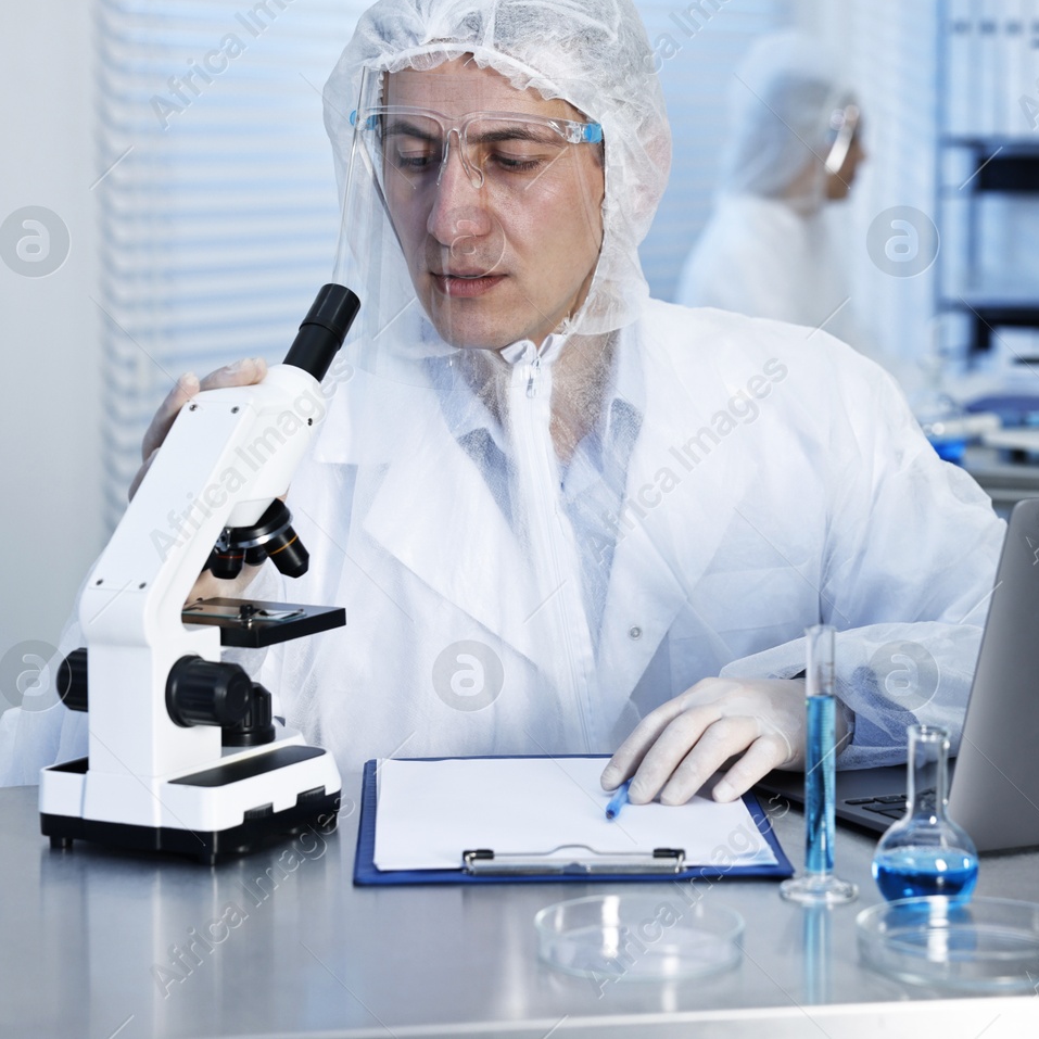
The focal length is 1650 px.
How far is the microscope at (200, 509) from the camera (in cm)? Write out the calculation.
Edge pixels: (323, 286), (305, 829)
Physical span ≈ 31.7 cm
Span in the image = √((323 - 305)² + (829 - 286)²) = 543 px
Depth = focal length × physical span / span in the image = 1650 × 31.7 / 543 = 96.3 cm
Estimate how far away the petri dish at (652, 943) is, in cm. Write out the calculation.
Edge pixels: (537, 936), (742, 936)
Physical span ≈ 10.1 cm
Span in the image = 742 - 537 = 205 px
Depth = focal length × physical span / span in the image = 1650 × 10.1 / 205 = 81.3 cm
